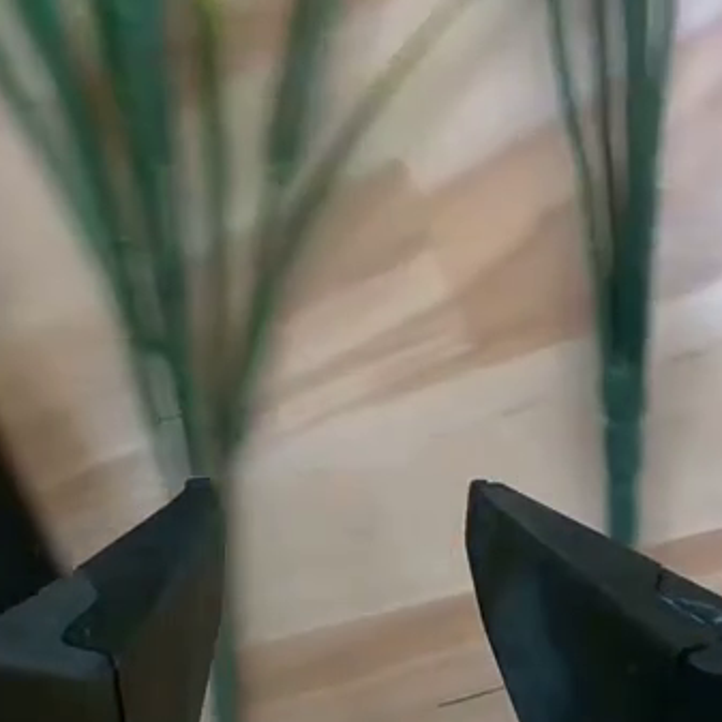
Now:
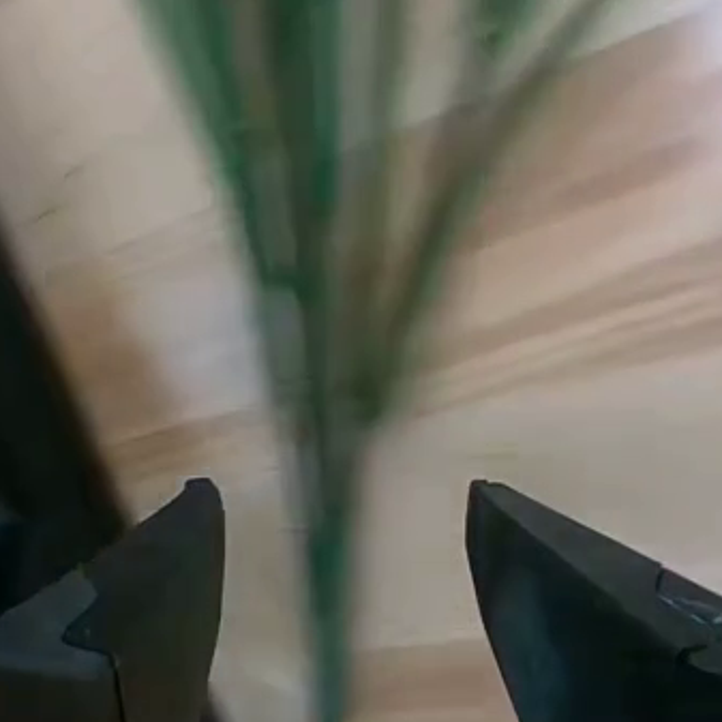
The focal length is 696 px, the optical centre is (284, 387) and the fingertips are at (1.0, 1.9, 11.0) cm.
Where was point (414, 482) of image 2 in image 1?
[268, 501]
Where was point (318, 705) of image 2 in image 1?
[215, 699]
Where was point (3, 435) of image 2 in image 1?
out of view
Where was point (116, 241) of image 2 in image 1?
[33, 326]
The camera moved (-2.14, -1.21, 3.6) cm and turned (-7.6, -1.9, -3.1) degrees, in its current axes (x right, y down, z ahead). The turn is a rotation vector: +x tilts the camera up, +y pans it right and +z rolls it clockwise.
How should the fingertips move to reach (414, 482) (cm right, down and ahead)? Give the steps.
Same point in image 1: (268, 501)
Lens distortion: small
Without the rotation = (268, 501) rotated by (7.6, 1.9, 3.1) degrees = (288, 407)
Shift in x = 288 − 414 = -126 px
Pixels from centre = 288 − 284 = 4 px
Depth = (focal length × move right − pixels from centre × move ahead) / shift = (696 × (-2.14) − 4 × 3.6) / (-126) = (-1489.44 − 14.4) / (-126) = -1503.84 / (-126) = 11.9 cm
Right of the camera = (x − centre x) × depth / focal length = (414 − 284) × 11.9 / 696 = 2.2 cm
Down from the camera = (y − centre y) × depth / focal length = (482 − 387) × 11.9 / 696 = 1.6 cm
Offset = (right, down, depth) − fingertips = (2.2, 1.6, 11.9) − (1.0, 1.9, 11.0) = (1.2, -0.3, 0.9) cm
Between the fingers? maybe
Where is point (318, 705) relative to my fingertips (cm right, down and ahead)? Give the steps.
Same point in image 1: (215, 699)
Lens distortion: small
Without the rotation = (215, 699) rotated by (7.6, 1.9, 3.1) degrees = (228, 590)
Shift in y = 590 − 705 = -115 px
Pixels from centre = 590 − 387 = 203 px
Depth = (focal length × move down − pixels from centre × move ahead) / shift = (696 × (-1.21) − 203 × 3.6) / (-115) = (-842.16 − 730.8) / (-115) = -1572.96 / (-115) = 13.7 cm
Right of the camera = (x − centre x) × depth / focal length = (318 − 284) × 13.7 / 696 = 0.7 cm
Down from the camera = (y − centre y) × depth / focal length = (705 − 387) × 13.7 / 696 = 6.3 cm
Offset = (right, down, depth) − fingertips = (0.7, 6.3, 13.7) − (1.0, 1.9, 11.0) = (-0.3, 4.4, 2.7) cm
Between the fingers? no
